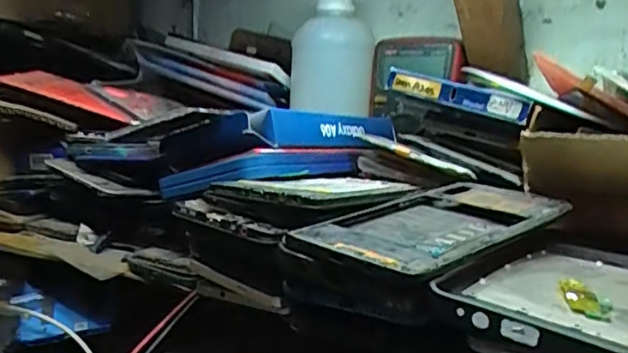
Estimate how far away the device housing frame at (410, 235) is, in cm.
29.7
